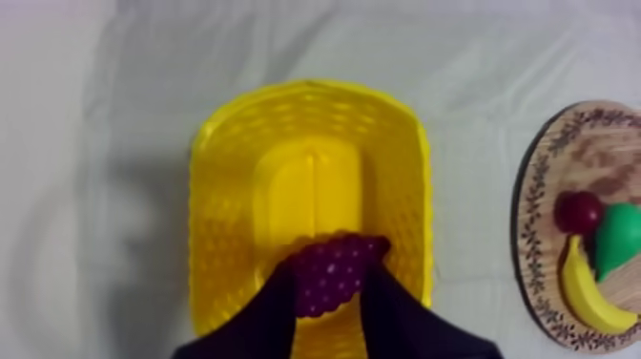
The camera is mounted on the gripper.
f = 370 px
**Question:** How far from the camera would you say the yellow basket at column 220, row 239 is?
**Answer:** About 12.4 inches.

**Question:** Checking: how far is the yellow basket at column 220, row 239 from point column 221, row 98?
**Answer:** My estimate is 6.7 inches.

**Question:** Please tell me the depth of point column 221, row 98 as seen from the camera.
**Answer:** The camera is 15.8 inches from point column 221, row 98.

**Question:** Need depth of point column 206, row 266 from the camera.
**Answer:** I'd say 11.3 inches.

**Question:** what is distance of point column 11, row 201 to the camera
**Answer:** Looks like 15.7 inches.

**Question:** Judging from the image, how far is point column 550, row 169 from point column 11, row 201?
**Answer:** They're about 28.2 inches apart.

